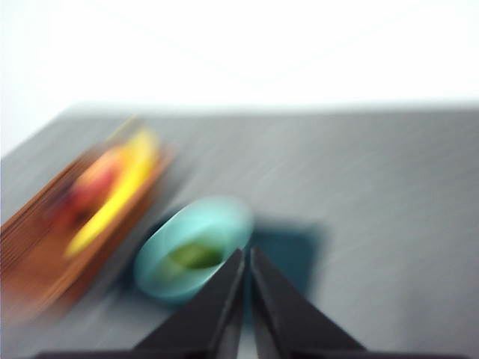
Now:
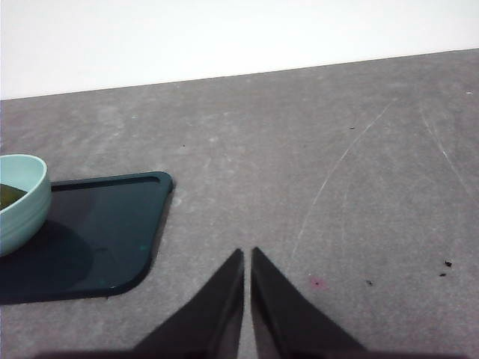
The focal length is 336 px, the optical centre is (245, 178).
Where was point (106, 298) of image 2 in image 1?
hidden
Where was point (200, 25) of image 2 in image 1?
[357, 60]
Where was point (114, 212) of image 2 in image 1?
[283, 257]
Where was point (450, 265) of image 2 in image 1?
out of view
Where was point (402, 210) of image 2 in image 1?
out of view
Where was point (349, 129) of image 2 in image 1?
out of view
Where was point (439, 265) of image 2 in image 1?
out of view
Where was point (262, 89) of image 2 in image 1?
[410, 131]
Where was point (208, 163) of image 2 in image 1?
[356, 221]
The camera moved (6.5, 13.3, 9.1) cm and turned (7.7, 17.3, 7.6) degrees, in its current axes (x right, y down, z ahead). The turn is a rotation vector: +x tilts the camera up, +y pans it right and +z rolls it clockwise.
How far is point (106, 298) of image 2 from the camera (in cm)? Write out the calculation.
In image 1: hidden, so can't triangulate
Depth ≈ 25.6 cm
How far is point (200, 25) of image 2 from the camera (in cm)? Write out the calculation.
In image 1: (357, 60)
Lens distortion: small
With the camera's turn undone = (357, 60) rotated by (-7.7, -17.3, -7.6) degrees = (238, 107)
Shift in y = 107 − 25 = 82 px
Pixels from centre = 107 − 178 = -71 px
Depth = (focal length × move down − pixels from centre × move ahead) / shift = (336 × 13.3 − (-71) × 9.1) / 82 = (4468.8 − (-646.1)) / 82 = 5114.9 / 82 = 62.4 cm
